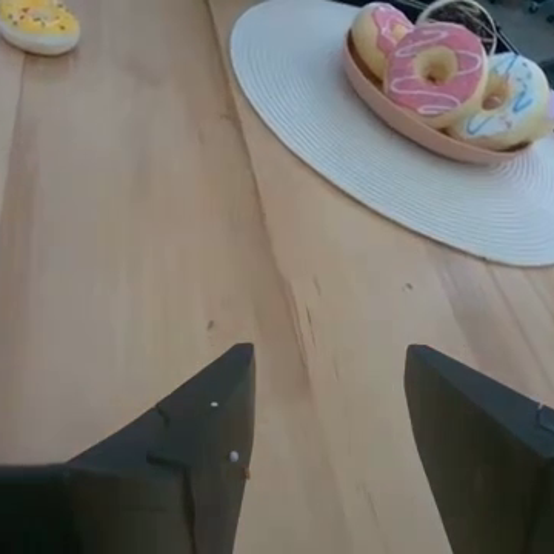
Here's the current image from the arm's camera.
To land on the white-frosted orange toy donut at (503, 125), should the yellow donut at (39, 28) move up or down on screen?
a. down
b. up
a.

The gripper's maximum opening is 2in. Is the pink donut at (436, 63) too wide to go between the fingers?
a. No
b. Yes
b.

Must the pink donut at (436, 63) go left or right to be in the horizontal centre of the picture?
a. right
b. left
b.

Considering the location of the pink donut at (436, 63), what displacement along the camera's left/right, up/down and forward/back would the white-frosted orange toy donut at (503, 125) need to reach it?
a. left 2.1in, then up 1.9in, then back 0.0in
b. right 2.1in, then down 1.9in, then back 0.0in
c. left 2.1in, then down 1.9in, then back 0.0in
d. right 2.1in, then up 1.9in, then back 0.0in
a.

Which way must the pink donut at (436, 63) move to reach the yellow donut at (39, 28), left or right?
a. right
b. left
b.

